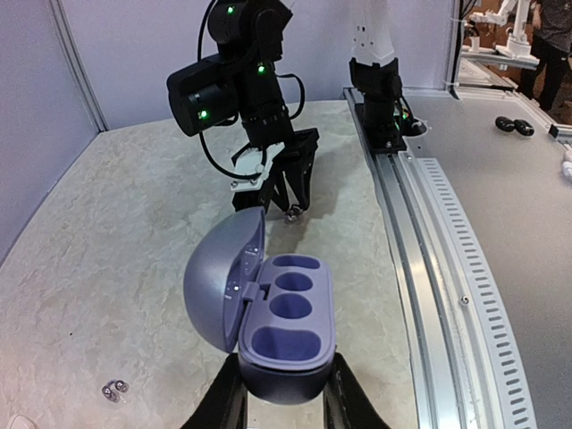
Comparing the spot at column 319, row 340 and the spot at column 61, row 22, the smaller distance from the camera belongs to the spot at column 319, row 340.
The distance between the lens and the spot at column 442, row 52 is 63.1 centimetres.
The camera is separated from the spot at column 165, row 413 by 24.6 centimetres.
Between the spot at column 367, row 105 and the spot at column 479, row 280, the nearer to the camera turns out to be the spot at column 479, row 280.
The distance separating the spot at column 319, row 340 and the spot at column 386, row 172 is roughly 44.3 centimetres.
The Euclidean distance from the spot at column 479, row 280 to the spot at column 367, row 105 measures 36.9 centimetres.
